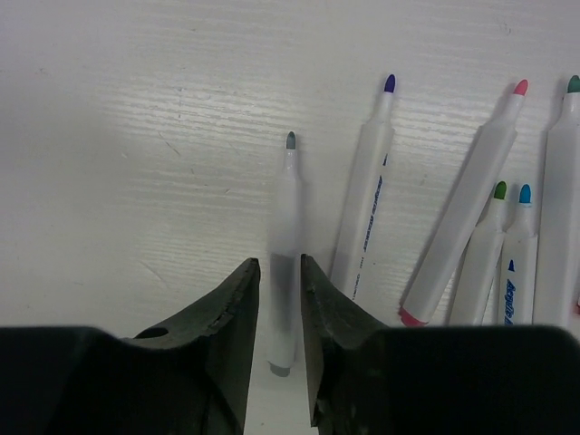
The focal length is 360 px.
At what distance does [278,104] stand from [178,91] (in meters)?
0.045

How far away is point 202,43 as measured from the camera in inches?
6.06

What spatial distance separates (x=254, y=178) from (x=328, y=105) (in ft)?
0.149

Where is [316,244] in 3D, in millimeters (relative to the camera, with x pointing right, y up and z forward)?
(11, -11, 165)

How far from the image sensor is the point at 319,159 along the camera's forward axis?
157 millimetres

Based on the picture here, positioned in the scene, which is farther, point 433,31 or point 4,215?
point 4,215

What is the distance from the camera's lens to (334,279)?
0.166 metres

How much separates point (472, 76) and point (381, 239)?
7.7 centimetres

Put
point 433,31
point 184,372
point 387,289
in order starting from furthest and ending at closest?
point 387,289 > point 433,31 > point 184,372

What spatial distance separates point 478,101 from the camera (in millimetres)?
146

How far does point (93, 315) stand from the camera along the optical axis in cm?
18.5

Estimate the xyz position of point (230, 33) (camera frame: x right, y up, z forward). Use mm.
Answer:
(-26, 80, 152)

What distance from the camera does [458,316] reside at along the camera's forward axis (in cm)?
16.1

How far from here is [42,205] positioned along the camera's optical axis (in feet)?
0.577

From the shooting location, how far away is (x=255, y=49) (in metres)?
0.152

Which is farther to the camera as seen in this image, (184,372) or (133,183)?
(133,183)

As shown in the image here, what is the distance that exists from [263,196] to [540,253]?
0.404ft
